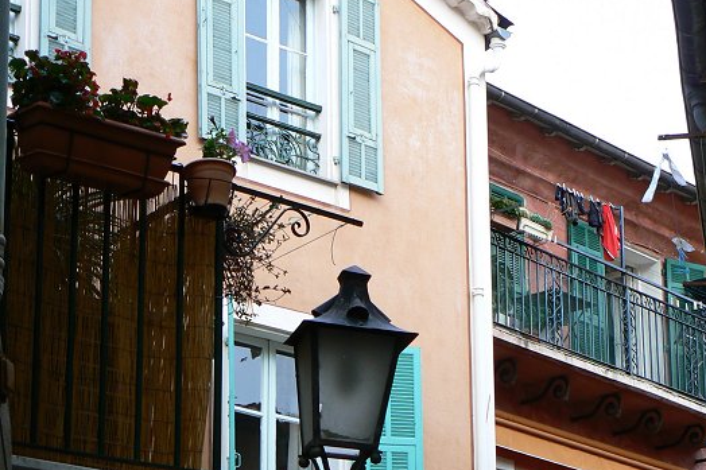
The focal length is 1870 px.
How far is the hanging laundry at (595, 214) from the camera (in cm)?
1953.9
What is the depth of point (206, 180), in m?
6.949
